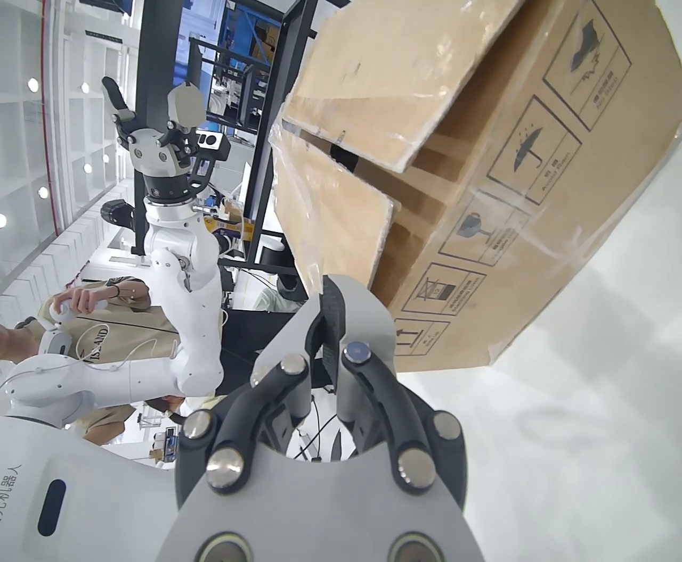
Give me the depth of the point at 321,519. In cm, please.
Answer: 5.3 centimeters
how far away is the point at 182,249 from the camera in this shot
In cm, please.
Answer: 39.8 centimeters
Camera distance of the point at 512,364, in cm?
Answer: 22.8 centimeters
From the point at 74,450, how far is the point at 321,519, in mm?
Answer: 514 millimeters
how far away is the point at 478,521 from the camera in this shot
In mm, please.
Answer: 230 millimeters
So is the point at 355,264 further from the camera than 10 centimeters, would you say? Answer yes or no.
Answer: Yes
